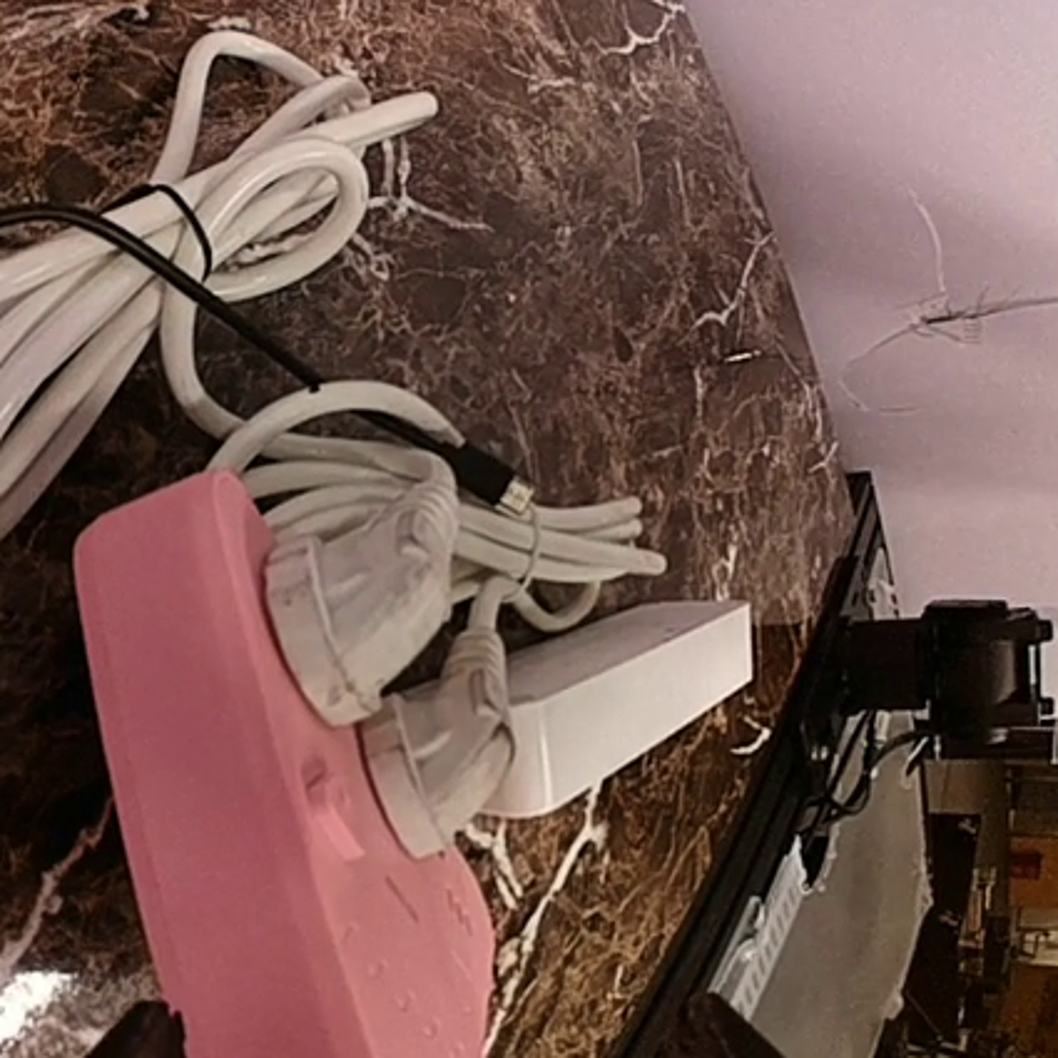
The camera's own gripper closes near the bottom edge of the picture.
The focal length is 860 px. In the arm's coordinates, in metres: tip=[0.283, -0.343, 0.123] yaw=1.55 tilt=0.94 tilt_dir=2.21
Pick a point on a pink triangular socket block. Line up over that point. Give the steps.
Pink triangular socket block: pixel (322, 957)
Where the gripper would land: (307, 996)
Error right in the picture ≈ 0.004 m
Error up in the picture ≈ 0.005 m
Picture right, in the arm's axes = (cos(yaw), sin(yaw)) = (cos(1.55), sin(1.55)) = (0.021, 1.000)
Picture up, in the arm's axes = (-sin(yaw), cos(yaw)) = (-1.000, 0.021)
Move = error right × picture right + error up × picture up = 0.004 × (0.021, 1.000) + 0.005 × (-1.000, 0.021) = (-0.005, 0.004) m
Target = tip + move = (0.283, -0.343) + (-0.005, 0.004) = (0.278, -0.339) m
Length of the move = √((-0.005)² + 0.004²) = 0.006 m
Lined up to begin with (within 0.02 m)? 0.006 < 0.02, so yes
